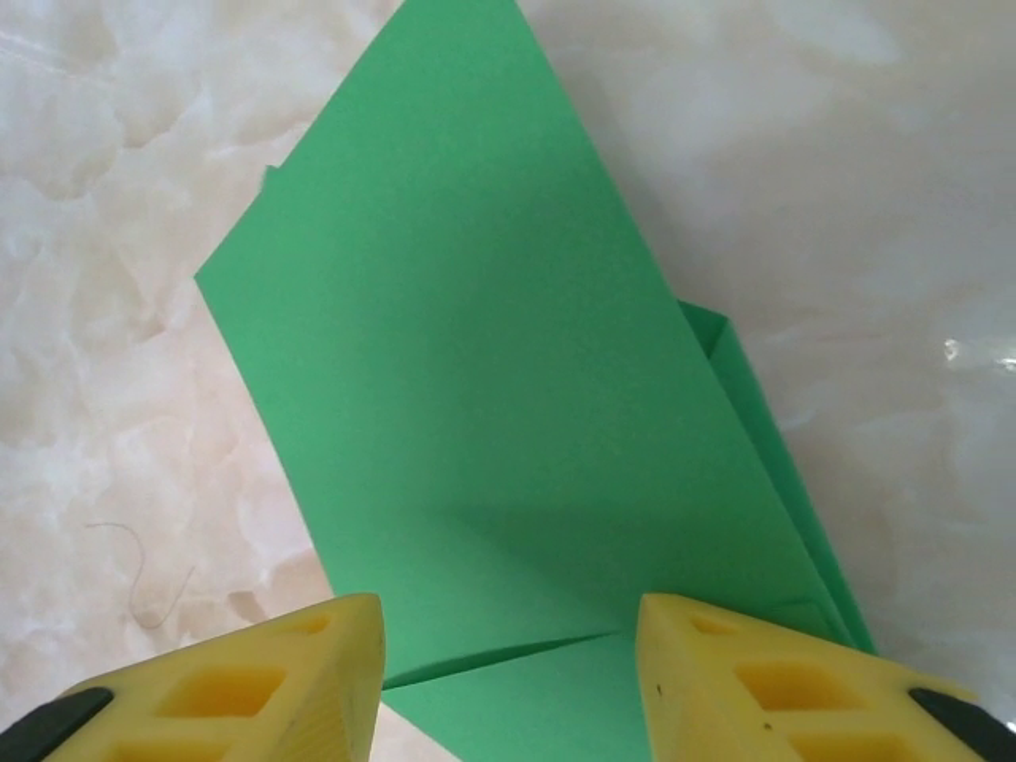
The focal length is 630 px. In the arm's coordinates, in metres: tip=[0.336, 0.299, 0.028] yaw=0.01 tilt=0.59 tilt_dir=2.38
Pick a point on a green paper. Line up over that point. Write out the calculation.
Green paper: pixel (516, 451)
Where the gripper would land: (538, 600)
Offset right in the picture: about -0.004 m
Offset up in the picture: about 0.025 m
Picture right, in the arm's axes = (cos(yaw), sin(yaw)) = (cos(0.01), sin(0.01)) = (1.000, 0.010)
Picture up, in the arm's axes = (-sin(yaw), cos(yaw)) = (-0.010, 1.000)
Move = offset right * picture right + offset up * picture up = -0.004 * (1.000, 0.010) + 0.025 * (-0.010, 1.000) = (-0.004, 0.025) m
Goal = tip + move = (0.336, 0.299) + (-0.004, 0.025) = (0.332, 0.324) m
Distance to move = sqrt((-0.004)^2 + 0.025^2) = 0.025 m
Already lined up (within 0.02 m)? 0.025 >= 0.02, so no
